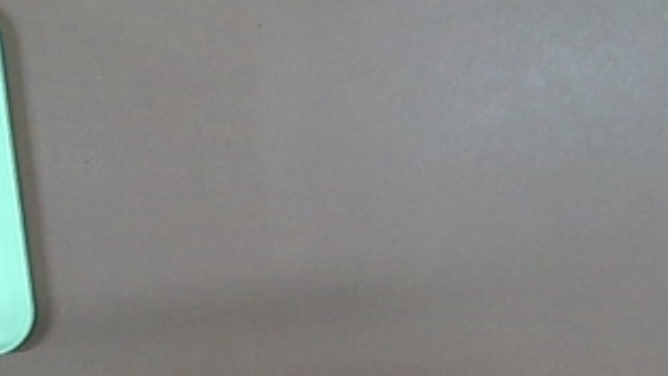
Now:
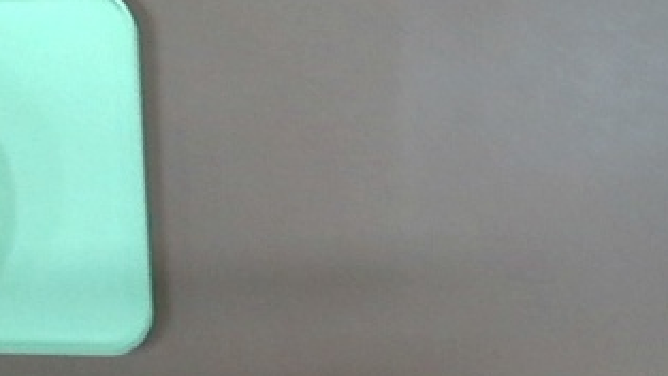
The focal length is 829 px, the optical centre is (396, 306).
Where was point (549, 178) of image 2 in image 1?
[408, 159]
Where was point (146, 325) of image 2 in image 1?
[30, 327]
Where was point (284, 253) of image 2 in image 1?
[161, 247]
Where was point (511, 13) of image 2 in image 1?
[360, 5]
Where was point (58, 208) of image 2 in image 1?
out of view
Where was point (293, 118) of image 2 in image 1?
[160, 116]
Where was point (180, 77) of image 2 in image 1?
[46, 83]
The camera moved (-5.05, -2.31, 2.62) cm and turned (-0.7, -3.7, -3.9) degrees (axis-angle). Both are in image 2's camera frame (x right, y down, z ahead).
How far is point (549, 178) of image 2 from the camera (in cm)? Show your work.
Match in image 1: (408, 159)
Lens distortion: small
Without the rotation = (408, 159) rotated by (0.7, 3.7, 3.9) degrees = (472, 151)
Disparity in x = 472 - 549 = -77 px
Pixels from centre = 472 - 396 = 76 px
Depth = (focal length × move right - pixels from centre × move ahead) / disparity = (829 × (-5.05) - 76 × 2.62) / (-77) = (-4186.45 - 199.12) / (-77) = -4385.57 / (-77) = 57.0 cm
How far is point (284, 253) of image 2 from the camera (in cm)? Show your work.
Match in image 1: (161, 247)
Lens distortion: small
Without the rotation = (161, 247) rotated by (0.7, 3.7, 3.9) degrees = (222, 224)
Disparity in x = 222 - 284 = -62 px
Pixels from centre = 222 - 396 = -174 px
Depth = (focal length × move right - pixels from centre × move ahead) / disparity = (829 × (-5.05) - (-174) × 2.62) / (-62) = (-4186.45 - (-455.88)) / (-62) = -3730.57 / (-62) = 60.2 cm
